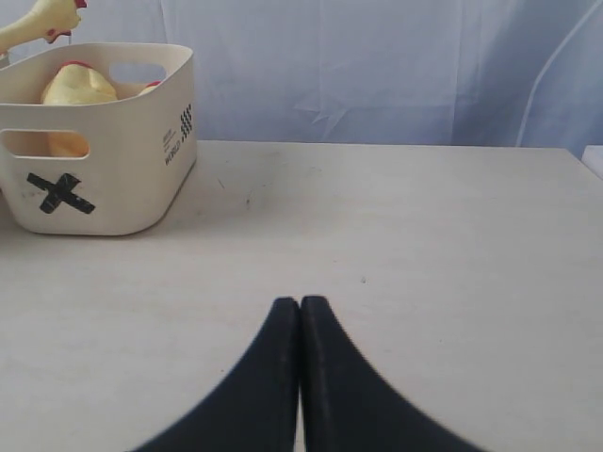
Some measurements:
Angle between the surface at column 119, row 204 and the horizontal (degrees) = 83
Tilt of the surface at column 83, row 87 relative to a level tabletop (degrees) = 21
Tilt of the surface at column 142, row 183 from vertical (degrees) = 6
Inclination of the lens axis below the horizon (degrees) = 34
